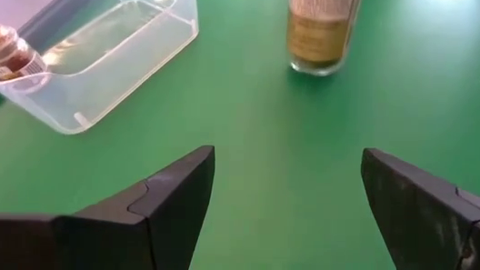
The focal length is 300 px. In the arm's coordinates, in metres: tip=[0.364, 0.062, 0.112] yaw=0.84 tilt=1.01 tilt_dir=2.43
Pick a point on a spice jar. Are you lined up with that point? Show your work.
Spice jar: pixel (2, 55)
Spot straight below the gripper: (280, 241)
Error right in the picture ≈ -0.231 m
Error up in the picture ≈ 0.133 m
Picture right, in the arm's axes = (cos(yaw), sin(yaw)) = (cos(0.84), sin(0.84)) = (0.667, 0.745)
Picture up, in the arm's axes = (-sin(yaw), cos(yaw)) = (-0.745, 0.667)
Move = error right × picture right + error up × picture up = -0.231 × (0.667, 0.745) + 0.133 × (-0.745, 0.667) = (-0.253, -0.083) m
Target = tip + move = (0.364, 0.062) + (-0.253, -0.083) = (0.111, -0.021) m
Distance to move = √((-0.253)² + (-0.083)²) = 0.266 m
Lined up (within 0.02 m)? 0.266 ≥ 0.02, so no
